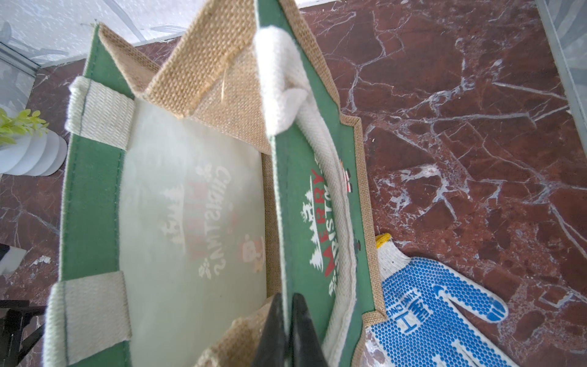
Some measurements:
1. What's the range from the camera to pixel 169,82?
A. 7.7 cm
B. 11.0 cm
B. 11.0 cm
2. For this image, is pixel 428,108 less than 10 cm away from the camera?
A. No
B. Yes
A. No
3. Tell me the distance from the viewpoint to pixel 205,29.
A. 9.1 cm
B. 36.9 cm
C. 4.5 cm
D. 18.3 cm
A. 9.1 cm
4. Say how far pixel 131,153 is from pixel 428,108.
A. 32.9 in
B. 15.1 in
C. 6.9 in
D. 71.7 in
B. 15.1 in
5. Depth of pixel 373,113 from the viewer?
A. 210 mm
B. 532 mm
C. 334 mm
C. 334 mm
